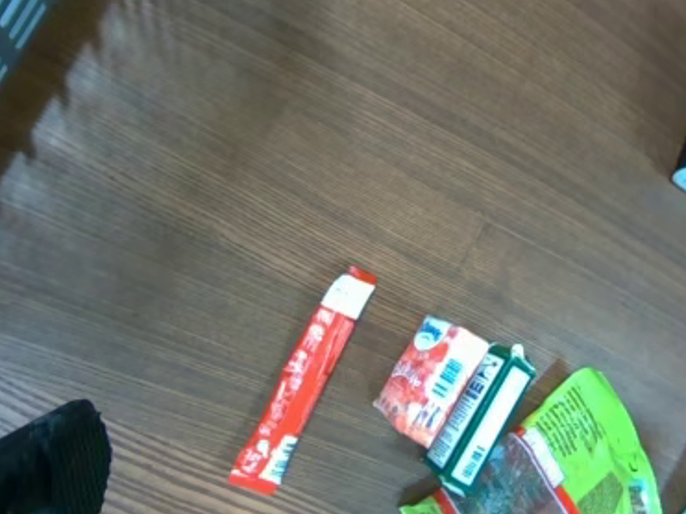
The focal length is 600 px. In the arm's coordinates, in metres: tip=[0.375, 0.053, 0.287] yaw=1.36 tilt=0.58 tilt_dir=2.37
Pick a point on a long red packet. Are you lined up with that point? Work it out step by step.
Long red packet: at (261, 465)
Going straight down, the gripper lands at: (246, 283)
Error right in the image ≈ 0.011 m
Error up in the image ≈ -0.112 m
Image right, in the arm's axes = (cos(yaw), sin(yaw)) = (cos(1.36), sin(1.36)) = (0.209, 0.978)
Image up, in the arm's axes = (-sin(yaw), cos(yaw)) = (-0.978, 0.209)
Move = error right × image right + error up × image up = 0.011 × (0.209, 0.978) + (-0.112) × (-0.978, 0.209) = (0.112, -0.013) m
Target = tip + move = (0.375, 0.053) + (0.112, -0.013) = (0.487, 0.040) m
Distance to move = √(0.112² + (-0.013)²) = 0.113 m
Lined up (within 0.02 m)? 0.113 ≥ 0.02, so no
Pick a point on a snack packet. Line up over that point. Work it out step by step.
Snack packet: at (441, 357)
Going straight down, the gripper lands at: (246, 283)
Error right in the image ≈ 0.114 m
Error up in the image ≈ -0.043 m
Image right, in the arm's axes = (cos(yaw), sin(yaw)) = (cos(1.36), sin(1.36)) = (0.209, 0.978)
Image up, in the arm's axes = (-sin(yaw), cos(yaw)) = (-0.978, 0.209)
Move = error right × image right + error up × image up = 0.114 × (0.209, 0.978) + (-0.043) × (-0.978, 0.209) = (0.066, 0.103) m
Target = tip + move = (0.375, 0.053) + (0.066, 0.103) = (0.441, 0.156) m
Distance to move = √(0.066² + 0.103²) = 0.122 m
Lined up before moving (within 0.02 m)? 0.122 ≥ 0.02, so no
